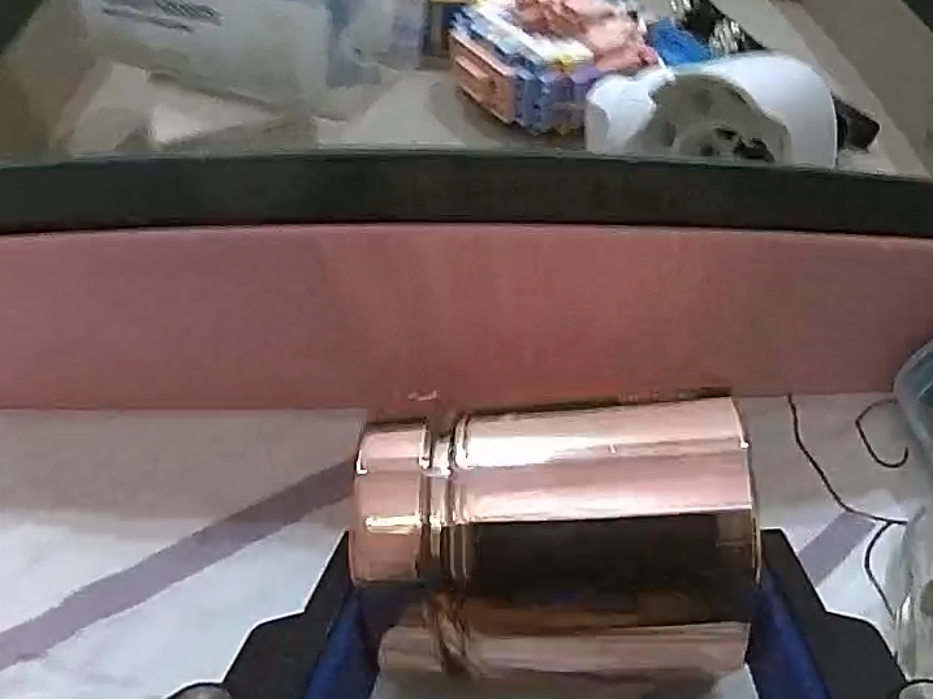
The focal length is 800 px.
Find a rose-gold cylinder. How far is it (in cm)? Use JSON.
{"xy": [571, 497], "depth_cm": 9.9}
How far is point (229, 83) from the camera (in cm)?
16.2
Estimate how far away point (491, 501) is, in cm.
9.9
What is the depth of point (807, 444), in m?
0.164
